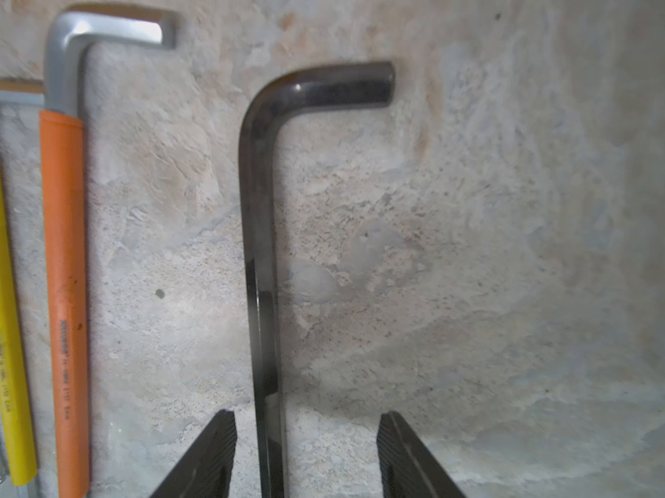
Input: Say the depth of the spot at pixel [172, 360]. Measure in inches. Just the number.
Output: 4.4
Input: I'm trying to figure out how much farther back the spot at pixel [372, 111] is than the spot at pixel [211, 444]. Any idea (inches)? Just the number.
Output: 1.0
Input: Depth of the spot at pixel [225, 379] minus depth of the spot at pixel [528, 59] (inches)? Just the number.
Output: 0.9
